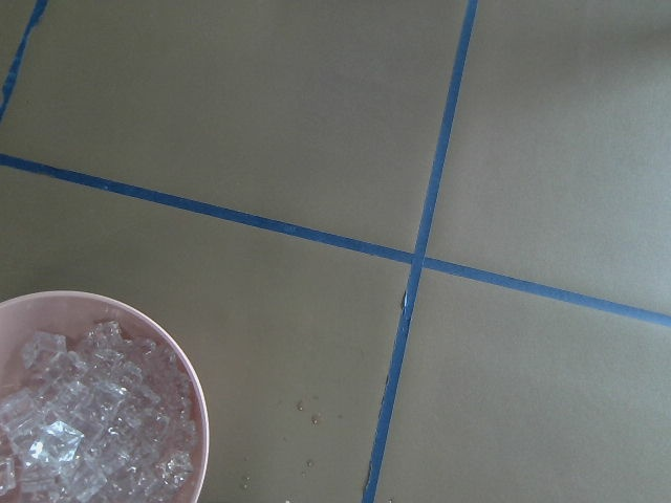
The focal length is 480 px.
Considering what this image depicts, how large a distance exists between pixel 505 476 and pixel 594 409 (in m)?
0.104

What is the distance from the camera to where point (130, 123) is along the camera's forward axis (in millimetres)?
447

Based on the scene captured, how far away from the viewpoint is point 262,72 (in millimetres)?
466

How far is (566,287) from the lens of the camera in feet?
1.507

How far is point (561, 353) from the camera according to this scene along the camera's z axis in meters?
0.449

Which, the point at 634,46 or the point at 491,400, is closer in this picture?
the point at 491,400

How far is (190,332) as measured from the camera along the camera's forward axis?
1.389 ft

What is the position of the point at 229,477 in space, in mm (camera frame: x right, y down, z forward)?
(-90, 193, 408)

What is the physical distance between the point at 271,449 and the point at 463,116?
1.175 feet

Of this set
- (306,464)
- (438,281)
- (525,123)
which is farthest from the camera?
(525,123)

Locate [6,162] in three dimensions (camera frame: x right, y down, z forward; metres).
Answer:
(-0.295, -0.078, 0.432)

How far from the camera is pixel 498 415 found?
1.428 ft

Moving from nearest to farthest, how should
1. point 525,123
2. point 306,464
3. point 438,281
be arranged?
point 306,464, point 438,281, point 525,123

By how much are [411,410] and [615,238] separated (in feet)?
0.855

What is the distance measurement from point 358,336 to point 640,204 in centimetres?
31.1

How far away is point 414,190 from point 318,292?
0.440 feet

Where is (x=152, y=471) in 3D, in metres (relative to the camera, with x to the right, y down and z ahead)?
(-0.138, 0.167, 0.364)

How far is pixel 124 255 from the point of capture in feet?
1.406

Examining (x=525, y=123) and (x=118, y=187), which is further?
(x=525, y=123)

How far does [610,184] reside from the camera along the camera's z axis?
0.480m

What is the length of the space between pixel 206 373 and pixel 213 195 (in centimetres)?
15.9

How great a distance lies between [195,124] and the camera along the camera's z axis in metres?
0.453
